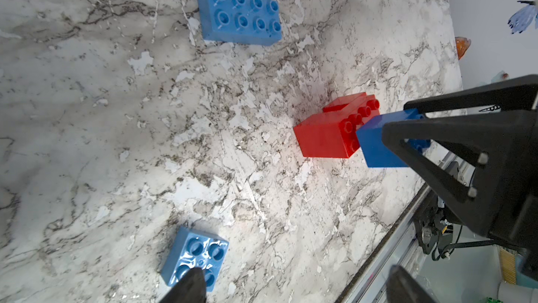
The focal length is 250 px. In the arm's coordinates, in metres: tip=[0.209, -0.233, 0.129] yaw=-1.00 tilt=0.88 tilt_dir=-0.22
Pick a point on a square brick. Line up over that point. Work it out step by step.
Square brick: at (195, 254)
Spot straight below the gripper: (187, 221)
Error right in the image ≈ 0.000 m
Error up in the image ≈ -0.017 m
Image right, in the arm's axes = (cos(yaw), sin(yaw)) = (cos(-1.00), sin(-1.00)) = (0.540, -0.841)
Image up, in the arm's axes = (-sin(yaw), cos(yaw)) = (0.841, 0.540)
Move = error right * image right + error up * image up = 0.000 * (0.540, -0.841) + (-0.017) * (0.841, 0.540) = (-0.014, -0.009) m
New position = tip + move = (0.209, -0.233) + (-0.014, -0.009) = (0.195, -0.242) m
Length of the move = sqrt((-0.014)^2 + (-0.009)^2) = 0.017 m
Already lined up (within 0.02 m)? 0.017 < 0.02, so yes
